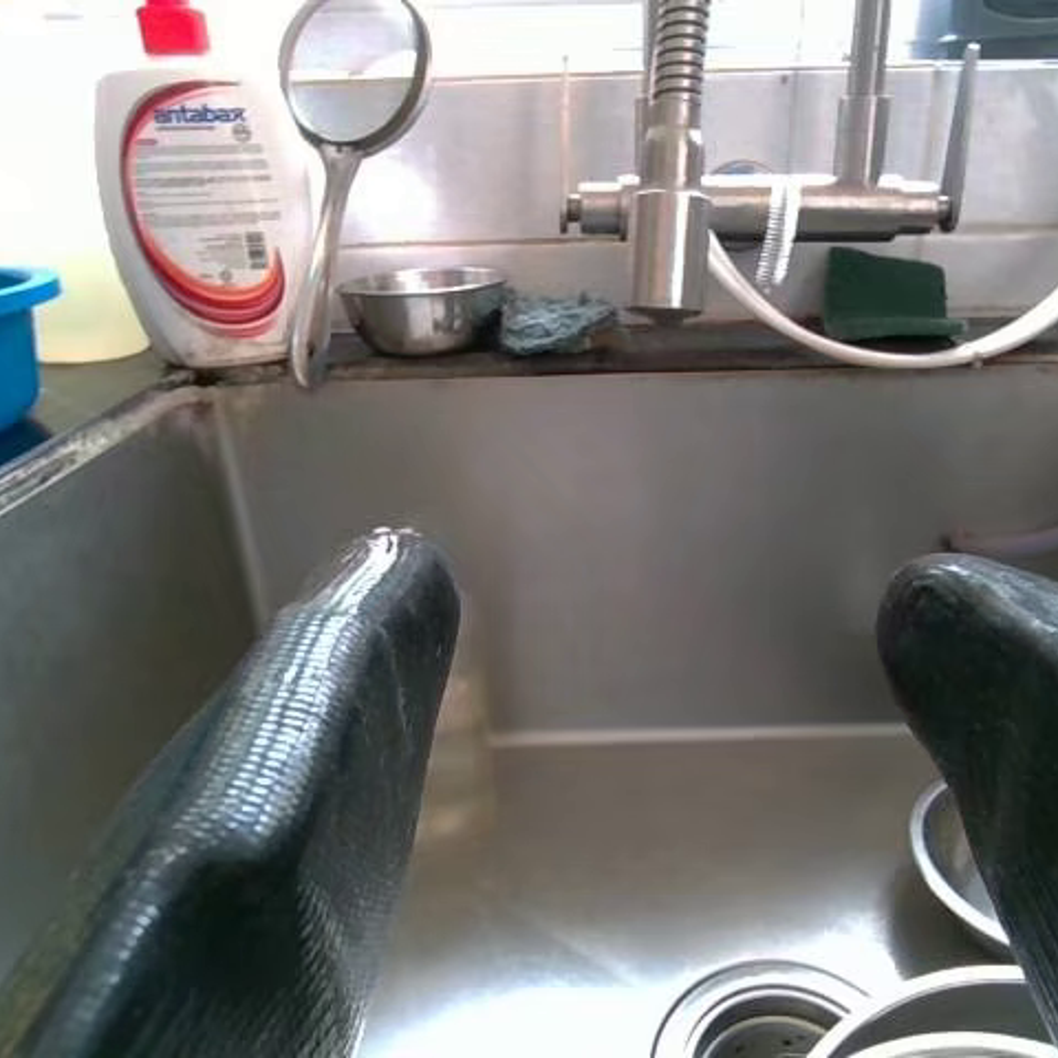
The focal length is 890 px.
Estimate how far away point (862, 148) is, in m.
0.409
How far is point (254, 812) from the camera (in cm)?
5.6
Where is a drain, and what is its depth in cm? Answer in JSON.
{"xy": [757, 1008], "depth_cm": 36.8}
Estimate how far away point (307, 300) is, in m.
0.426
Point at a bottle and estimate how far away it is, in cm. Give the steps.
Location: (203, 166)
Opposite edges: (99, 190), (308, 175)
Span in the image = sqrt((308 - 99)**2 + (190 - 175)**2) = 210 px
Real span ~ 9.2 cm
Distance from the camera = focal length * real span / span in the image = 890 * 9.2 / 210 = 39.0 cm
